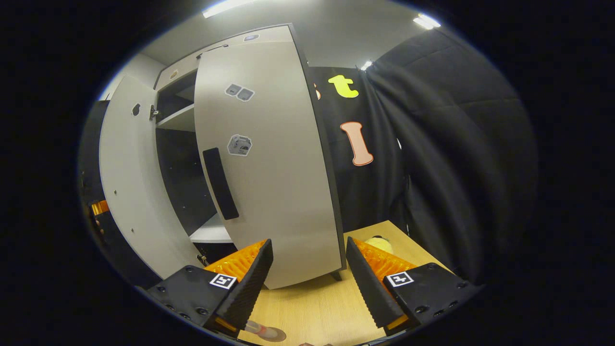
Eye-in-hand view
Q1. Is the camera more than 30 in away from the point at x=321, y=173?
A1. no

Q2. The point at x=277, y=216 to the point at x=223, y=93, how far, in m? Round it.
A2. ~0.32 m

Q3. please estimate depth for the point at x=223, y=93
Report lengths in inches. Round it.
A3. ~9 in

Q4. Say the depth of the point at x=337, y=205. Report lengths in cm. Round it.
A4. ~35 cm

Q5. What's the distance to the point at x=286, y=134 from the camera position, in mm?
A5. ~294 mm

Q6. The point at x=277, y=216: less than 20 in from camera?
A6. yes

